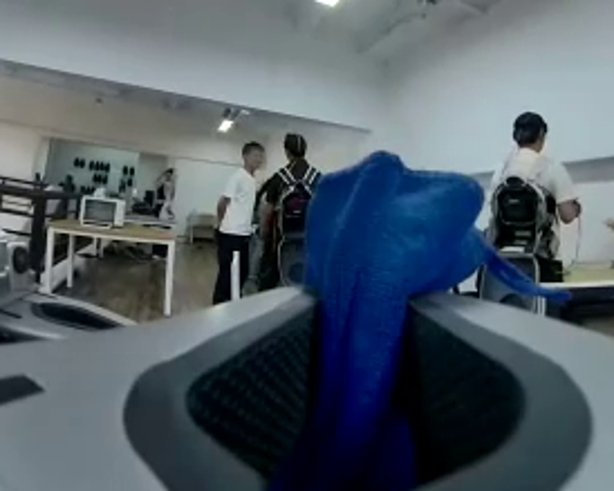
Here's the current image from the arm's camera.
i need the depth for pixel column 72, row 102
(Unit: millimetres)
Pixel column 72, row 102 sits about 4467 mm away.
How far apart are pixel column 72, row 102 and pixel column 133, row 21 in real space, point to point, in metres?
Estimated: 2.416 m.
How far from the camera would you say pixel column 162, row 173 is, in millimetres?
5269 mm, roughly.
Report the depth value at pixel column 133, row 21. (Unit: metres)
Looks like 2.843 m.
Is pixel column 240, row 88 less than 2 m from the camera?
no
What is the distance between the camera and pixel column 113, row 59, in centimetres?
289.7 cm.
